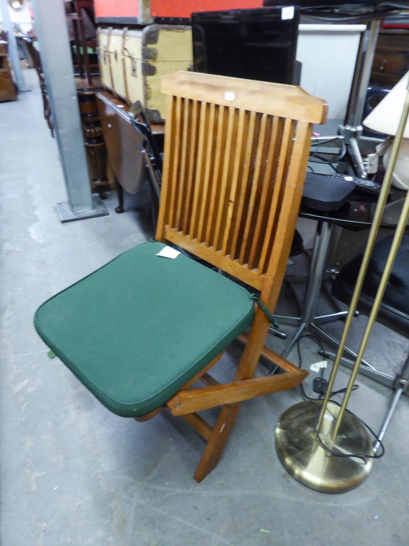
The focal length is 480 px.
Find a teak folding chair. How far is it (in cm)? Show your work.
Location: (185, 295)
Edges: (136, 416), (267, 85)
Size in the image = sqrt((267 - 136)^2 + (416 - 85)^2) = 356 px
True size: about 77.6 cm
Distance from the camera = focal length * true size / size in the image = 480 * 77.6 / 356 = 104.6 cm
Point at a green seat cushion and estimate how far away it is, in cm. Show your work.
Location: (144, 327)
Edges: (52, 348), (250, 299)
Size in the image = sqrt((250 - 52)^2 + (348 - 299)^2) = 204 px
True size: about 42.7 cm
Distance from the camera = focal length * true size / size in the image = 480 * 42.7 / 204 = 100.5 cm
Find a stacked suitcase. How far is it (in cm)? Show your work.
Location: (143, 62)
Edges: (102, 82), (191, 38)
Size in the image = sqrt((191 - 102)^2 + (82 - 38)^2) = 99 px
True size: about 36.0 cm
Distance from the camera = focal length * true size / size in the image = 480 * 36.0 / 99 = 174.5 cm
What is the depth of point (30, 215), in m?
2.42
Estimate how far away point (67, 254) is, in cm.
205.5
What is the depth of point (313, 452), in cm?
119.4
